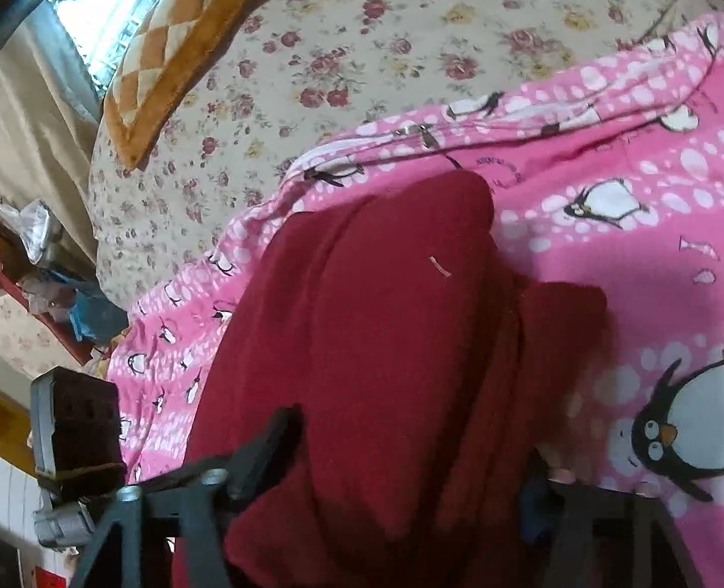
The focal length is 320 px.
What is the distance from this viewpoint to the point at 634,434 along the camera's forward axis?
0.07 meters

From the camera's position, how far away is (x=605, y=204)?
143mm

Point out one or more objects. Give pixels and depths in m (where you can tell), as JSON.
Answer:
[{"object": "orange checked cushion", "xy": [173, 55]}, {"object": "pink blanket", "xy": [660, 255]}, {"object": "floral bedsheet", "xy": [327, 71], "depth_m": 0.253}]

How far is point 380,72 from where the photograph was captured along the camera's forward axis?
23.4 centimetres

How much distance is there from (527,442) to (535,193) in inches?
6.75

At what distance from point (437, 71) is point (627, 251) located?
203 millimetres

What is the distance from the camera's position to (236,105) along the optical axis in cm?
30.7

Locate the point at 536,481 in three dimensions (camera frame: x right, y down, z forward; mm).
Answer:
(48, 51, 66)

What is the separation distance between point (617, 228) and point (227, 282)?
1.326 feet

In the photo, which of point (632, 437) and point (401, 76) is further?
point (401, 76)

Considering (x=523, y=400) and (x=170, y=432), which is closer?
(x=523, y=400)

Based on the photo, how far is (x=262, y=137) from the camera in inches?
12.27

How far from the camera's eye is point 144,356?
52.6 centimetres

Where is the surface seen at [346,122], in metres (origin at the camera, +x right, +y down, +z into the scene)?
(-0.016, -0.161, 0.266)

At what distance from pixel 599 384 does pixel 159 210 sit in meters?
0.61

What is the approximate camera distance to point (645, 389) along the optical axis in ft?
0.25

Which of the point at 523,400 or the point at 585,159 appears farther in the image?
the point at 585,159

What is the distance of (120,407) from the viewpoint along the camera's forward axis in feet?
1.55
